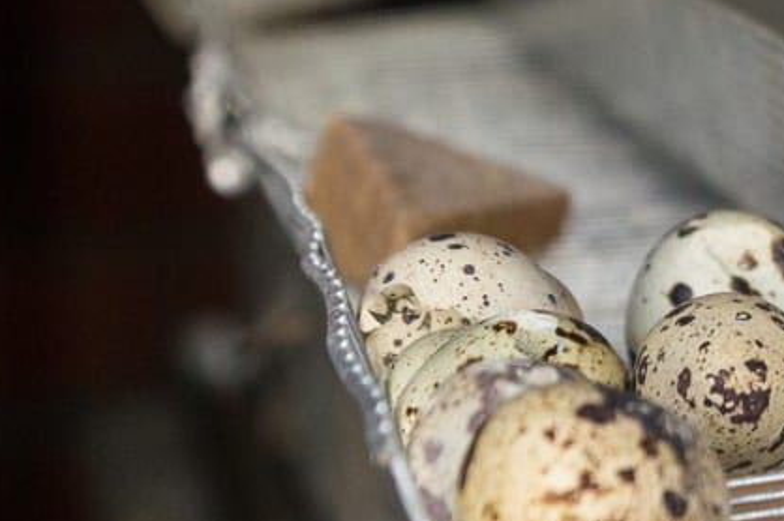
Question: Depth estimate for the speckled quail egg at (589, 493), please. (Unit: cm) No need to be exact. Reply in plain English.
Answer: The speckled quail egg at (589, 493) is at a depth of 45 cm.

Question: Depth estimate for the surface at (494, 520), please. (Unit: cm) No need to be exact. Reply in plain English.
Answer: The surface at (494, 520) is at a depth of 45 cm.

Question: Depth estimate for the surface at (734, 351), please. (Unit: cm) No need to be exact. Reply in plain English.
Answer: The surface at (734, 351) is at a depth of 51 cm.

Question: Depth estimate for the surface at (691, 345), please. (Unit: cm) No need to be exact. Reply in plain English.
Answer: The surface at (691, 345) is at a depth of 51 cm.

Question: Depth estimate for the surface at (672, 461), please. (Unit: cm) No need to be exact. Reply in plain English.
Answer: The surface at (672, 461) is at a depth of 46 cm.

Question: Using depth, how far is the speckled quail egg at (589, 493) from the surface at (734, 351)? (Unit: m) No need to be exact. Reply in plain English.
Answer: The surface at (734, 351) lies at a distance from the speckled quail egg at (589, 493) of about 0.06 m.

